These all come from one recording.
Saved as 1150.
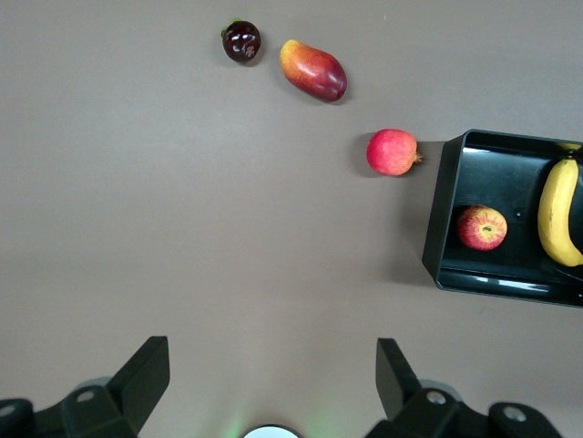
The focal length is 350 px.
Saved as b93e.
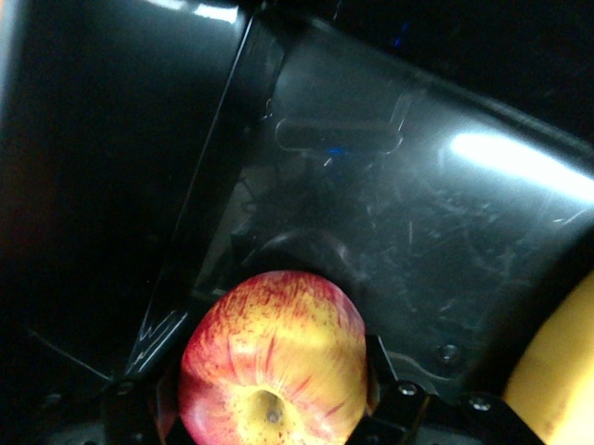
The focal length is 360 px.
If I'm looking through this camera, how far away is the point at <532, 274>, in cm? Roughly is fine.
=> approx. 16 cm
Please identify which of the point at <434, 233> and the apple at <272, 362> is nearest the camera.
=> the apple at <272, 362>
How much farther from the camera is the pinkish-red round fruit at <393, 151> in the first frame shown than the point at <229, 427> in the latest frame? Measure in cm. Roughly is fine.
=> 42 cm
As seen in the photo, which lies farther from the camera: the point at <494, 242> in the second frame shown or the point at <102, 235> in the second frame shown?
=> the point at <494, 242> in the second frame shown
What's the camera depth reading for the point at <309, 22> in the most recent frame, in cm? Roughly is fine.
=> approx. 15 cm
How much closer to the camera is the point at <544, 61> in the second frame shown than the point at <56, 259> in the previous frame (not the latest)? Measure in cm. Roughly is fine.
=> 54 cm
